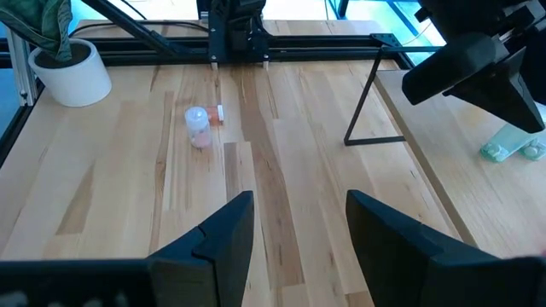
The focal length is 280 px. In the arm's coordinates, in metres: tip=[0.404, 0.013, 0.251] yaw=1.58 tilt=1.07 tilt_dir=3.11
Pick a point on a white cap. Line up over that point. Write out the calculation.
White cap: pixel (196, 113)
Spot straight below the gripper: below the picture
Gap right in the picture: about -0.121 m
Gap up in the picture: about 0.257 m
Picture right, in the arm's axes = (cos(yaw), sin(yaw)) = (cos(1.58), sin(1.58)) = (-0.009, 1.000)
Picture up, in the arm's axes = (-sin(yaw), cos(yaw)) = (-1.000, -0.009)
Move = gap right * picture right + gap up * picture up = -0.121 * (-0.009, 1.000) + 0.257 * (-1.000, -0.009) = (-0.256, -0.123) m
New position = tip + move = (0.404, 0.013) + (-0.256, -0.123) = (0.148, -0.110) m
Distance to move = sqrt((-0.256)^2 + (-0.123)^2) = 0.284 m
Lined up already (within 0.02 m)? 0.284 >= 0.02, so no
